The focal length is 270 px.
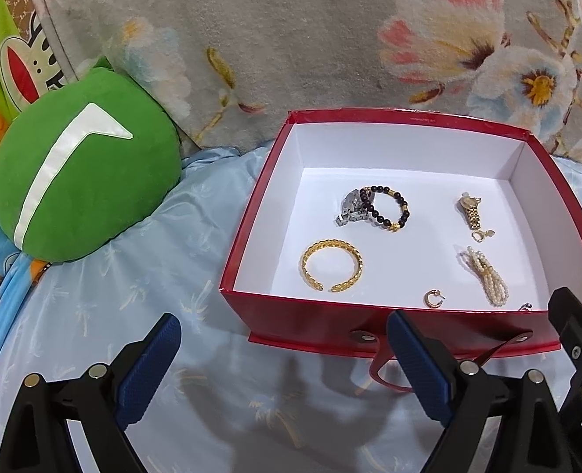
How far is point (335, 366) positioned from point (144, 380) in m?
0.166

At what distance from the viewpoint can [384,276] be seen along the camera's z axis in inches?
9.75

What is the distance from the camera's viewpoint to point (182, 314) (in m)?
0.251

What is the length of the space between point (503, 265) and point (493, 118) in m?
0.243

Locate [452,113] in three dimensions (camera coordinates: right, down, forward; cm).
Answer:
(24.4, -18.4, 32.2)

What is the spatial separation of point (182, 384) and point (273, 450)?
0.322 ft

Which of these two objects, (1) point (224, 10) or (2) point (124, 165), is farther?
(2) point (124, 165)

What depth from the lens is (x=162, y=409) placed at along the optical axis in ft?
0.592

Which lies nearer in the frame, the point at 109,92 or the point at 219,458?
the point at 219,458

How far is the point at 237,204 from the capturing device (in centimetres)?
33.1

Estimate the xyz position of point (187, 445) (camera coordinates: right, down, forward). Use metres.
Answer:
(-0.082, 0.170, 0.158)

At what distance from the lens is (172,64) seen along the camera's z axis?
0.307 m

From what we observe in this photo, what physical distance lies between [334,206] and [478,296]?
7.53 inches

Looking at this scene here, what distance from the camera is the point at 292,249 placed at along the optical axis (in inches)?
11.23

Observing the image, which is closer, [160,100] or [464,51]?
[464,51]

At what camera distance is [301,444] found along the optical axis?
0.520 ft

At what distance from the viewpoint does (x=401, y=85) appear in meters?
0.308

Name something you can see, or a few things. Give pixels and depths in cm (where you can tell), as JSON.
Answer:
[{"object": "small gold hoop", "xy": [432, 299]}, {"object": "pearl strand", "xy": [485, 276]}, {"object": "gold bangle", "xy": [332, 266]}, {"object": "black bead bracelet", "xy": [385, 213]}, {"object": "green round cushion", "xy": [80, 171], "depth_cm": 29.2}, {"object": "gold watch", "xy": [471, 213], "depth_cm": 26.1}]
